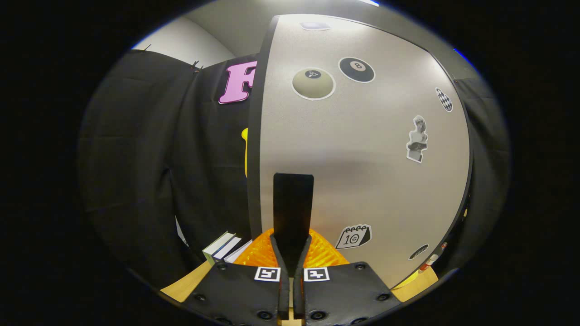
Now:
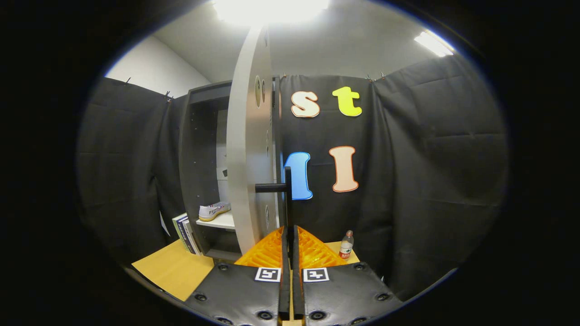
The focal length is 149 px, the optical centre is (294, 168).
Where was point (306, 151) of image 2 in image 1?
hidden
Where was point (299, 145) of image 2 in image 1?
hidden
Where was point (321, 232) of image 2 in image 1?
hidden
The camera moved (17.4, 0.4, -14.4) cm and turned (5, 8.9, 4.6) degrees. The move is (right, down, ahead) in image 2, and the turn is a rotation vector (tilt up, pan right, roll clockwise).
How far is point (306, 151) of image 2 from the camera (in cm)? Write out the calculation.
Same point in image 1: hidden, so can't triangulate
Depth by eye ≈ 39.8 cm
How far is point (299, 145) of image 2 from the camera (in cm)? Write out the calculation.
Same point in image 1: hidden, so can't triangulate
Depth by eye ≈ 39.8 cm
